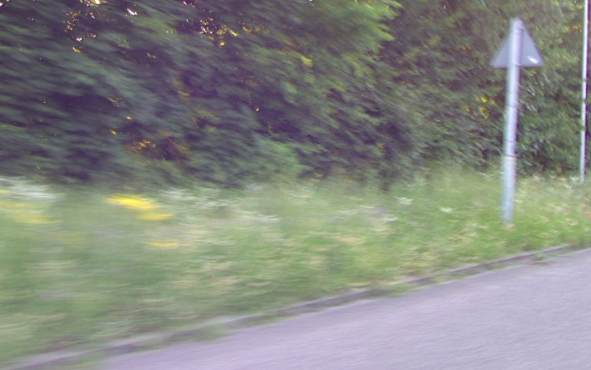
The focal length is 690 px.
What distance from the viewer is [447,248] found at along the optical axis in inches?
360

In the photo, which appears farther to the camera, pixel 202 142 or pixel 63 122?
pixel 202 142

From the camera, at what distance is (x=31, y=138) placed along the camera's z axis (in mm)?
10281

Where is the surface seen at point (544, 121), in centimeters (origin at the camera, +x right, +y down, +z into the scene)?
(882, -226, 2702)

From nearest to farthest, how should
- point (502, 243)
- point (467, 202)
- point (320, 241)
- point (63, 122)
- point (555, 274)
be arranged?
1. point (320, 241)
2. point (555, 274)
3. point (502, 243)
4. point (63, 122)
5. point (467, 202)

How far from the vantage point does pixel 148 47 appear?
1192 cm

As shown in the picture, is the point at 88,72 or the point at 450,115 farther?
the point at 450,115

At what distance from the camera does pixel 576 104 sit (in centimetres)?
2551

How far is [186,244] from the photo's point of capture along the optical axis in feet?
19.7

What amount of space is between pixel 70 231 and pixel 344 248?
127 inches

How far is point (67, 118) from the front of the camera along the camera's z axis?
1079 cm

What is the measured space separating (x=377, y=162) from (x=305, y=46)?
3347 mm

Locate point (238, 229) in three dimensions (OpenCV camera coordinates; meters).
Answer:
(-0.56, 0.42, 6.79)

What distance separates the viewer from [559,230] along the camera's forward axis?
1162 cm

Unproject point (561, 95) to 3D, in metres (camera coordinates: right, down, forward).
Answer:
(9.33, -3.10, 26.86)

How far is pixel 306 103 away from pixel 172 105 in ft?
9.76

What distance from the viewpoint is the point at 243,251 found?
6532 millimetres

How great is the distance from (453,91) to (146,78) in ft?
30.0

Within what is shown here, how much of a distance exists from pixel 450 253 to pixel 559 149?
19434 mm

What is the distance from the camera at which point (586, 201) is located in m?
13.2

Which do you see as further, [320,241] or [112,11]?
[112,11]

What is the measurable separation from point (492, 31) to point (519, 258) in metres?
12.0

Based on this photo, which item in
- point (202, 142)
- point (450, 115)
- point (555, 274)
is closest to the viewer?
point (555, 274)
